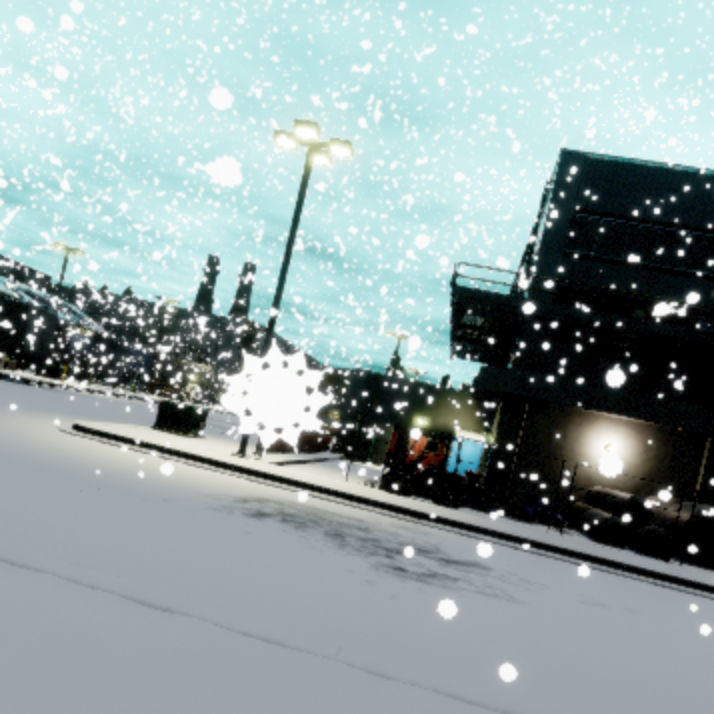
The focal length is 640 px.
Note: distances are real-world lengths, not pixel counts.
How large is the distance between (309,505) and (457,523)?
12.8 ft

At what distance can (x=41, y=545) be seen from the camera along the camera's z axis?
255 inches

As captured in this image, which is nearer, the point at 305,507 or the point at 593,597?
the point at 593,597

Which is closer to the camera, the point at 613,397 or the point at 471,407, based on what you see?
the point at 613,397

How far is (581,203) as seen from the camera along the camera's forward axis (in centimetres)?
2787

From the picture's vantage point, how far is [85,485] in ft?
34.0

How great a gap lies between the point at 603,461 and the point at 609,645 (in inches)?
190

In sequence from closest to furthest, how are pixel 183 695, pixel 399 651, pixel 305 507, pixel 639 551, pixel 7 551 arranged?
1. pixel 183 695
2. pixel 7 551
3. pixel 399 651
4. pixel 305 507
5. pixel 639 551

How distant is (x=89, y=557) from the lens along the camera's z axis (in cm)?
645

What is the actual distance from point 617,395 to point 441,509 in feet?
36.3

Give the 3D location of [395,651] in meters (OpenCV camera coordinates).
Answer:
(0.35, 2.79, 5.76)

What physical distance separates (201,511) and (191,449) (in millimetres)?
8052

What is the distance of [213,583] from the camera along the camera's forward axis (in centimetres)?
655

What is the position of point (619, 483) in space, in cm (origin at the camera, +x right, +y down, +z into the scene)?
(1057, 527, 2595)

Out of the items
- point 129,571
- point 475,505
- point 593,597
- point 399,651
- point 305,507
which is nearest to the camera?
point 399,651

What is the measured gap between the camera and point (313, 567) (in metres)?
8.36

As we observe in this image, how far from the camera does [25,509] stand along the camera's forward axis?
783 centimetres

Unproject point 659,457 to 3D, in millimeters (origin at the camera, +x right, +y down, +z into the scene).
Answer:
(12082, 4191, 25893)

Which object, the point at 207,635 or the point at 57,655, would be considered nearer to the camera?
the point at 57,655

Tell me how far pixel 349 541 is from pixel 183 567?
177 inches

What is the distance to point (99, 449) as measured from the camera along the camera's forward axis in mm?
15472

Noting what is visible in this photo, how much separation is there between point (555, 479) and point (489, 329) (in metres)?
8.29

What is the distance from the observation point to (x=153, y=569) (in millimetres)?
6549
